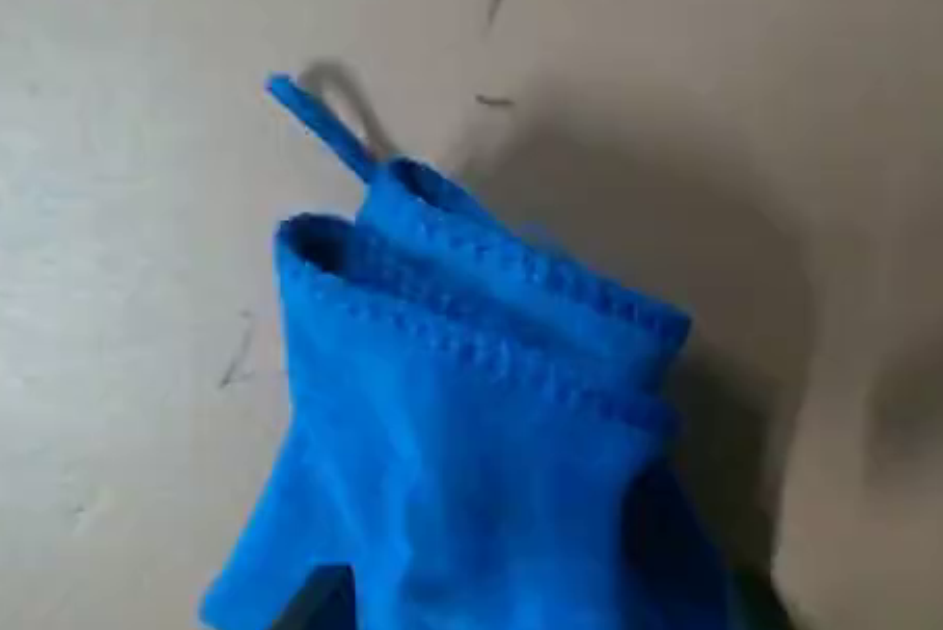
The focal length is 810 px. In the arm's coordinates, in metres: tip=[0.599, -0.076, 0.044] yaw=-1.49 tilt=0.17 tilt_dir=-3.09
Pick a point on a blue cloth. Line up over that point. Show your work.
Blue cloth: pixel (466, 493)
Going straight down, the gripper lands at: (546, 589)
Gap right in the picture: about -0.013 m
Gap up in the picture: about 0.026 m
Picture right, in the arm's axes = (cos(yaw), sin(yaw)) = (cos(-1.49), sin(-1.49)) = (0.081, -0.997)
Picture up, in the arm's axes = (-sin(yaw), cos(yaw)) = (0.997, 0.081)
Move = gap right * picture right + gap up * picture up = -0.013 * (0.081, -0.997) + 0.026 * (0.997, 0.081) = (0.025, 0.015) m
New position = tip + move = (0.599, -0.076) + (0.025, 0.015) = (0.624, -0.061) m
Length of the move = sqrt(0.025^2 + 0.015^2) = 0.029 m
Lined up before the move (within 0.02 m)? 0.029 >= 0.02, so no
